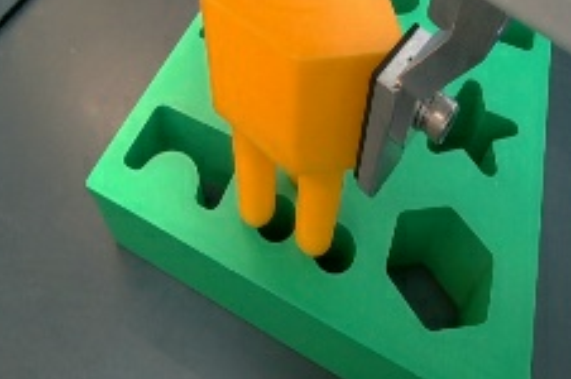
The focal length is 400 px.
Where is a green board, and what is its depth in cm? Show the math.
Location: (423, 294)
Edges: (105, 216), (536, 241)
Size in the image = √((536 - 105)² + (241 - 216)²) = 432 px
Real size ≈ 23.4 cm
Distance = focal length × real size / size in the image = 400 × 23.4 / 432 = 21.7 cm
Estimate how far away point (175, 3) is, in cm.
36.8
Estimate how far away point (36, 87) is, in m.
0.323
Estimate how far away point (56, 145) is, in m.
0.294
